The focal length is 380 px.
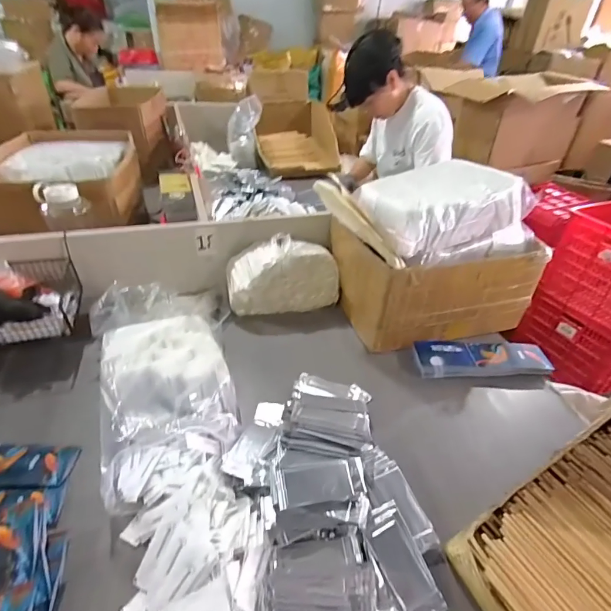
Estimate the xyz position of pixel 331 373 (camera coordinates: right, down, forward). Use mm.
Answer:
(54, 142, 797)

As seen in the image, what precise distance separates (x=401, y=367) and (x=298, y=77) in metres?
1.893

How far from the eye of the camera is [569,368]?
161.4 cm

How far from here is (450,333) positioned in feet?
2.906

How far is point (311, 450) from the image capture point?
563 mm

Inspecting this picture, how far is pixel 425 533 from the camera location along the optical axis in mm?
511

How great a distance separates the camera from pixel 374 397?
28.97 inches

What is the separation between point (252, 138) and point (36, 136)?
0.843m

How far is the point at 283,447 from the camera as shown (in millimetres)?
562

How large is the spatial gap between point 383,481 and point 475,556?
14.2 cm

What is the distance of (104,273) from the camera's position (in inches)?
33.45

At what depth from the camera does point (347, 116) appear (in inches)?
88.45

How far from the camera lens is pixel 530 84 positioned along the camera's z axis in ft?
6.551

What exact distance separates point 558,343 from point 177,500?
5.531ft

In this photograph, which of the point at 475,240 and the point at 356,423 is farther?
the point at 475,240

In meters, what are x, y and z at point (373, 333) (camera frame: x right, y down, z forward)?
(0.146, 0.062, 0.820)

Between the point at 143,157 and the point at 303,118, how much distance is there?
894 millimetres

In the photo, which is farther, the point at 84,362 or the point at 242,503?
the point at 84,362

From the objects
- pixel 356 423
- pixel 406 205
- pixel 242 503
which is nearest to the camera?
pixel 242 503

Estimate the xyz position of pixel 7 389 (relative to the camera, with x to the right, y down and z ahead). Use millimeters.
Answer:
(-557, 158, 713)

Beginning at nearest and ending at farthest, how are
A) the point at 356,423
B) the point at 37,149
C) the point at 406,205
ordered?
the point at 356,423 → the point at 406,205 → the point at 37,149

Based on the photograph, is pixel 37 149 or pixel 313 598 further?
pixel 37 149

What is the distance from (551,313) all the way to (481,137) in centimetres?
92.6
